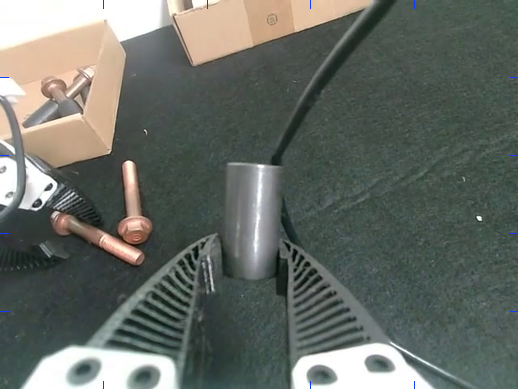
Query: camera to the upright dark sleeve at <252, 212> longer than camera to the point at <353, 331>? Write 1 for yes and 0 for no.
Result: 1
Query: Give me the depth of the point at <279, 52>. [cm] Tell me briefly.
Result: Looks like 32.5 cm.
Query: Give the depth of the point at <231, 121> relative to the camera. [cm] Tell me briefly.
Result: Approximately 28.4 cm.
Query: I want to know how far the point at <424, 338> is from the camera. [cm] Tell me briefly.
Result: Estimated at 17.0 cm.
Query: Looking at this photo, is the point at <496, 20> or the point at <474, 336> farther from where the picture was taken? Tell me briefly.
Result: The point at <496, 20>.
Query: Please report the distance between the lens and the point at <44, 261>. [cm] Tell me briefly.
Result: Maybe 24.2 cm.
